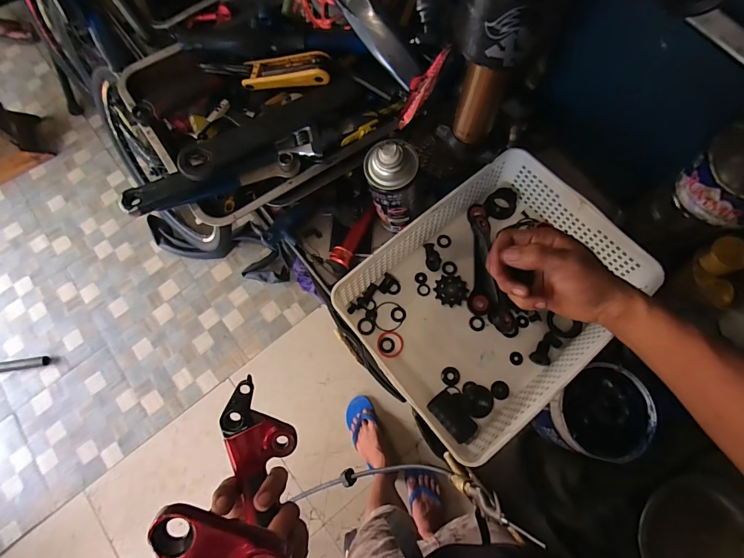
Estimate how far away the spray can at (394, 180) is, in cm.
46.2
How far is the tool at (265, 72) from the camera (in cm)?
52.0
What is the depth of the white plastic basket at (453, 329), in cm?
47.4
